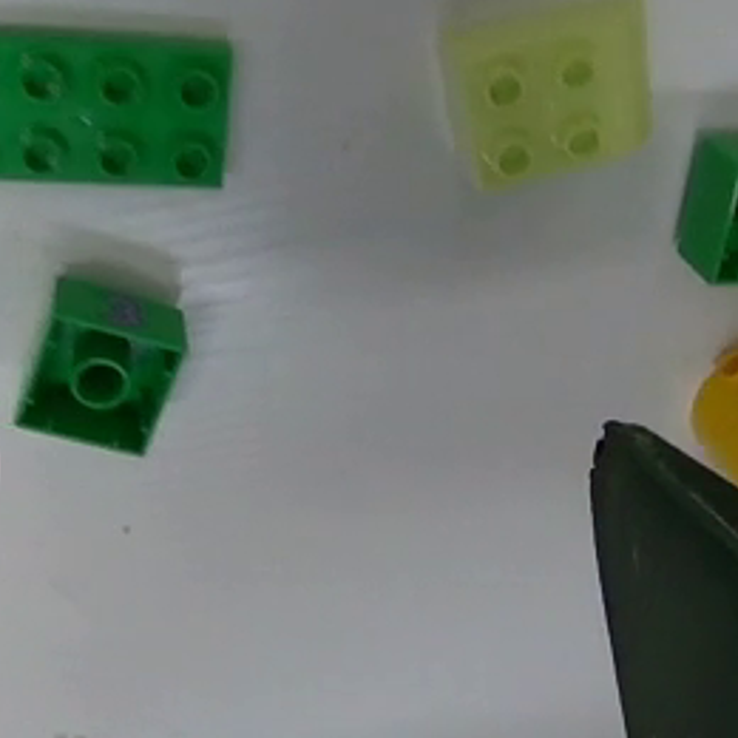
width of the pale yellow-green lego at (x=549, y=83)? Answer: 4.6 cm
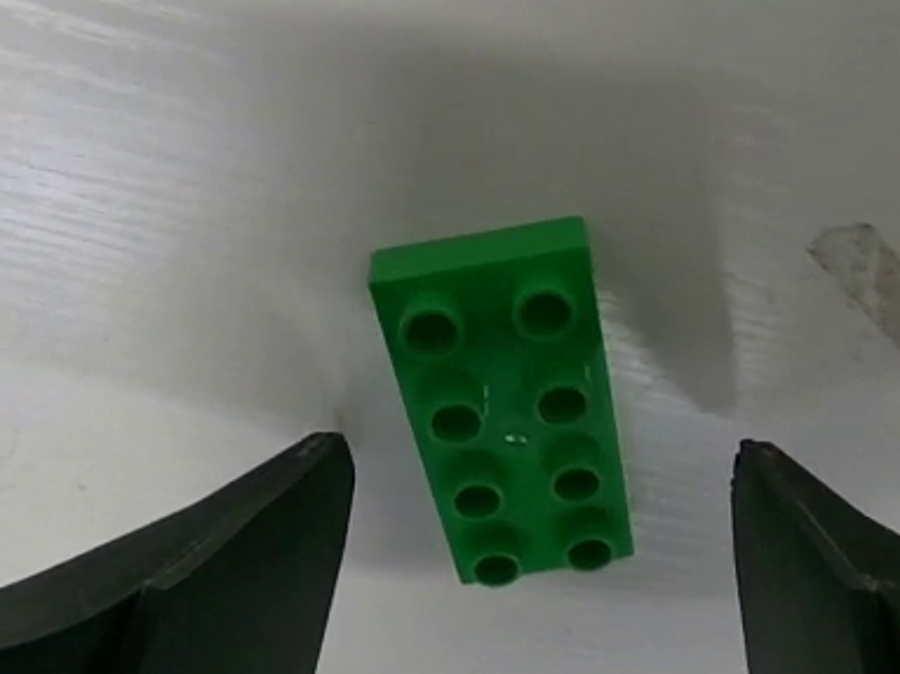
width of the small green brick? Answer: 3.0 cm
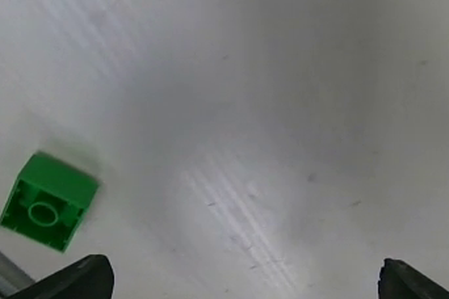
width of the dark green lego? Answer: 3.1 cm
